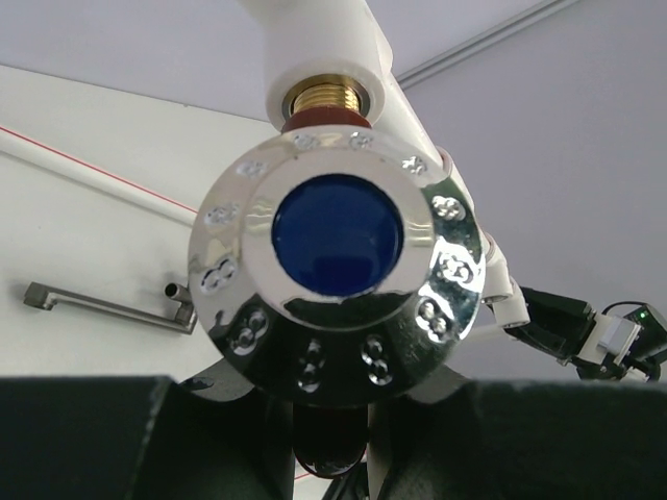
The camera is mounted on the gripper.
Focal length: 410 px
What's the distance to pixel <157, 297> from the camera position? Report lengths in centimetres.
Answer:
Roughly 51.8 cm.
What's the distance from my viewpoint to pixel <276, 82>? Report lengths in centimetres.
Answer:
Depth: 11.7 cm.
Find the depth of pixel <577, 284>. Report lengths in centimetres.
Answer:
I'd say 88.1 cm.
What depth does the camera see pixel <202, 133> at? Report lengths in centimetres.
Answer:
Around 70.1 cm.
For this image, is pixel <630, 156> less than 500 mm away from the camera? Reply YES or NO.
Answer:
NO
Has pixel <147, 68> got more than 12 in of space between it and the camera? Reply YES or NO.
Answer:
YES
